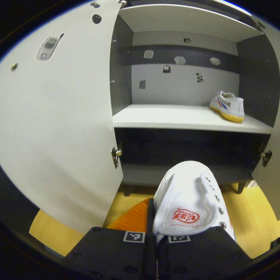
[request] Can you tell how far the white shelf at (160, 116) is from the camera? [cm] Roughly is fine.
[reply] 32 cm
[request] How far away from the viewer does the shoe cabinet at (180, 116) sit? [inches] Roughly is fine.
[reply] 12 in
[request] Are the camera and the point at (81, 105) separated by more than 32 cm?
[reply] nope
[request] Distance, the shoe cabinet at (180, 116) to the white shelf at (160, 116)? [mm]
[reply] 54 mm
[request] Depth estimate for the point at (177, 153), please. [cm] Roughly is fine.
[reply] 48 cm
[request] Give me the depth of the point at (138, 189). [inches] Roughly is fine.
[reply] 19 in
